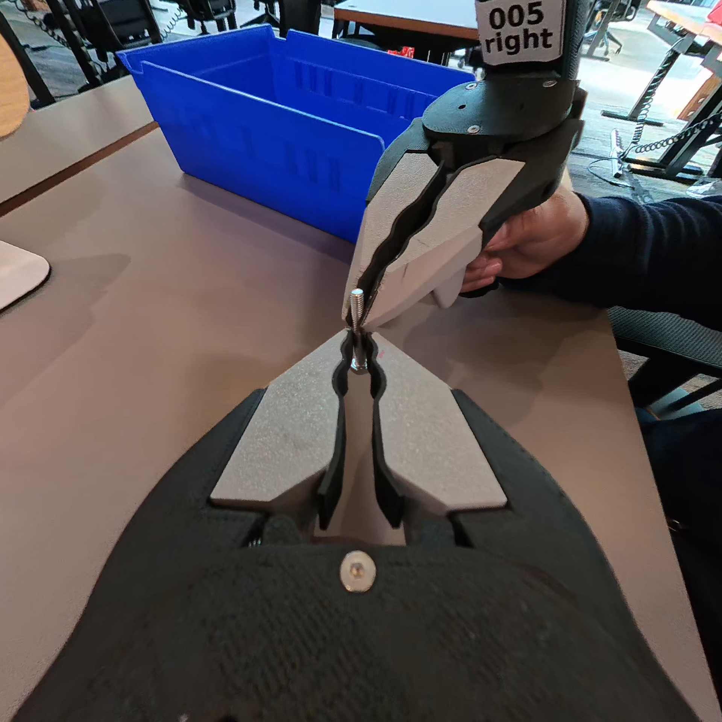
<question>If I'm looking through this camera, how far away is the point at (194, 337)?
A) 41.2 cm
B) 7.2 cm
C) 12.9 cm
D) 23.1 cm</question>
<answer>D</answer>
<question>Estimate depth: the blue bin seen at (254, 129).
A) 52.4 cm
B) 26.2 cm</question>
<answer>B</answer>
<question>Ranking the bench seen at (156, 312) and the hanging bolt seen at (356, 316) by distance from the camera, which comes out farther?
A) the bench
B) the hanging bolt</question>
<answer>A</answer>
<question>Looking at this photo, is the point at (525, 14) farther from the camera than the point at (540, 455)?
A) Yes
B) No</question>
<answer>B</answer>
<question>Looking at this photo, what's the depth of the point at (649, 470)?
A) 9.2 cm
B) 19.7 cm</question>
<answer>B</answer>
<question>Compared with the point at (324, 305), is the point at (543, 156) closer to the camera?
A) Yes
B) No</question>
<answer>A</answer>
<question>how far away is the point at (228, 285) from the camera in this shot
A) 26.4 cm
B) 13.6 cm</question>
<answer>A</answer>
